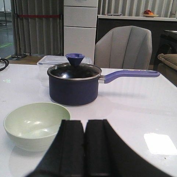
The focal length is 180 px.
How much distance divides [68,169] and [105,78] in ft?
1.721

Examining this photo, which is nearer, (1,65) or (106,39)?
(1,65)

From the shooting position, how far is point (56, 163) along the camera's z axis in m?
0.075

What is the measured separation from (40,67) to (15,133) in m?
0.335

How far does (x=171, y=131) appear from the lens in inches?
18.43

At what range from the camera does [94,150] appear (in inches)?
3.44

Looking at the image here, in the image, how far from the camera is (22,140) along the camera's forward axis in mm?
331

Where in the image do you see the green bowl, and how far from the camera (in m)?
[37,125], 0.454 m

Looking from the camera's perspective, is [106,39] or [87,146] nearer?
[87,146]

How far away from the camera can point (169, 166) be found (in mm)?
361

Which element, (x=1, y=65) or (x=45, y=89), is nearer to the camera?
(x=45, y=89)

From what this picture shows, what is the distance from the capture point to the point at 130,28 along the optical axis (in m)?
1.641

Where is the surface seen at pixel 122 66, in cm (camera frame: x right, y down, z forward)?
(32.3, -20.6, 171.6)

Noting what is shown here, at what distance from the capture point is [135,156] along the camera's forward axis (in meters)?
0.080

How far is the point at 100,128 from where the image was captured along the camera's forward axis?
0.342 feet

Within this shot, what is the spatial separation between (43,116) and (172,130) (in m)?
0.332

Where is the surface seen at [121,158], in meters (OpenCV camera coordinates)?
(0.014, 0.029, 0.078)

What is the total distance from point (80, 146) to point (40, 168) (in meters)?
0.022
